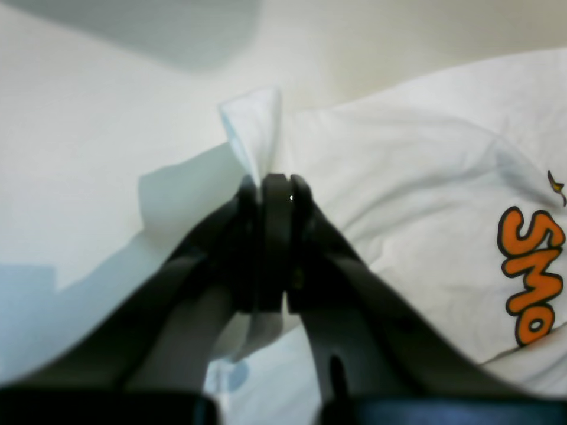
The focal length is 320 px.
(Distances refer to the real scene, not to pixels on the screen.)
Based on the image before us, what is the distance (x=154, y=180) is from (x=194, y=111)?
0.046 m

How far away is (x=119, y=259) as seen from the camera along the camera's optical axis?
173 mm

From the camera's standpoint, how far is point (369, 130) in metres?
0.219

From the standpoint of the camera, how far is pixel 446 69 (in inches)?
9.96

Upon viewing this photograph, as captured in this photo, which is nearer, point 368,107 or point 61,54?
point 61,54

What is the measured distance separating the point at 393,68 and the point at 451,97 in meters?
0.051

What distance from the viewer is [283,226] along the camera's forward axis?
0.319 ft

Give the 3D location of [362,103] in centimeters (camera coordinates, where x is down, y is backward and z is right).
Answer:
(-7.5, -22.3, 5.4)

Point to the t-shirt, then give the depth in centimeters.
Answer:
(420,177), 23.0 centimeters

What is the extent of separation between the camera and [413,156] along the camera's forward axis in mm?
227

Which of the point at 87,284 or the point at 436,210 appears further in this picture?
the point at 436,210

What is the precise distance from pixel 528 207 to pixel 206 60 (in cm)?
27.6

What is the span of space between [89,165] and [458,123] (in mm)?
249

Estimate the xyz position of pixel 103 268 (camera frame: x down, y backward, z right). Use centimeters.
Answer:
(3.0, -17.0, -9.8)

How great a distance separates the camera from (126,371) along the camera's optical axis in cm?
5.0

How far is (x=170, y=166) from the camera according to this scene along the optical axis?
18.2 centimetres

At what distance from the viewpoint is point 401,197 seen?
0.225 m
